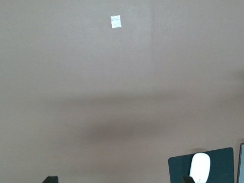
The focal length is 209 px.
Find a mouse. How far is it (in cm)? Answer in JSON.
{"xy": [200, 167], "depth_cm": 63.6}
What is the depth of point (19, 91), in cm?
56.4
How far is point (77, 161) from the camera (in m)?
0.62
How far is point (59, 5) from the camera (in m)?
0.52
